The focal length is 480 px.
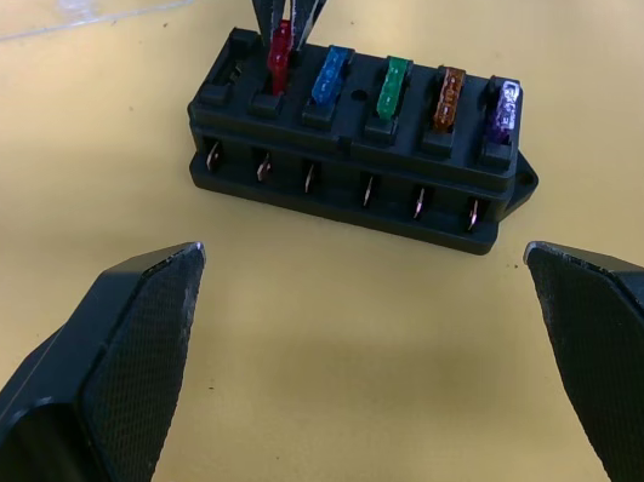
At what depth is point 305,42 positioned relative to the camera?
0.14m

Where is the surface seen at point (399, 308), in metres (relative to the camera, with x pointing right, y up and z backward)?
(0.022, -0.019, -0.140)

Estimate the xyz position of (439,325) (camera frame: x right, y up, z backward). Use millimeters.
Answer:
(33, -24, -136)

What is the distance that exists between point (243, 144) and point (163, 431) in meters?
0.09

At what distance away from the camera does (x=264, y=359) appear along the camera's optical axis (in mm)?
133

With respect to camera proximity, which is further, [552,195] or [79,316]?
[552,195]

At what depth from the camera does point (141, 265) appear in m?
0.08

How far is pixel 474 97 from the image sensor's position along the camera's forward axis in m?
0.14

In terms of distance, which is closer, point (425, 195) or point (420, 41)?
point (425, 195)

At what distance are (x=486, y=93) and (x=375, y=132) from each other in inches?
1.54

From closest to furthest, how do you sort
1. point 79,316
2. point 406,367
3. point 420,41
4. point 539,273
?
point 79,316 < point 539,273 < point 406,367 < point 420,41

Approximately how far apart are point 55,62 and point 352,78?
0.415 ft

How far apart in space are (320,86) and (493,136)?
51 mm

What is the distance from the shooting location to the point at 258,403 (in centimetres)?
12.8

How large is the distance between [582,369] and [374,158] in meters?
0.08

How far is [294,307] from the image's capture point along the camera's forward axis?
142 millimetres

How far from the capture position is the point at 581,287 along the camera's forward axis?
81 millimetres

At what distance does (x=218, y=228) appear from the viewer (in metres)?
0.15

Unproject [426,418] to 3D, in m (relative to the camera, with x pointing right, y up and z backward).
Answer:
(0.026, -0.045, -0.122)

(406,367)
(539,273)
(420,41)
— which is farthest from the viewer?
(420,41)

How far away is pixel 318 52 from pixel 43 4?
136mm

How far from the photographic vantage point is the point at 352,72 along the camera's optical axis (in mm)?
145

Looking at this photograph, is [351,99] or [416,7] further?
[416,7]
